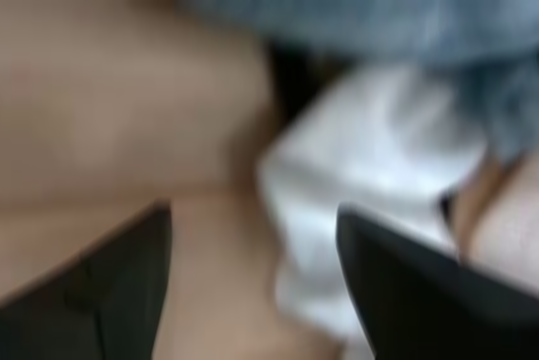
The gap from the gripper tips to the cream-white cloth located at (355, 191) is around 3.3cm.
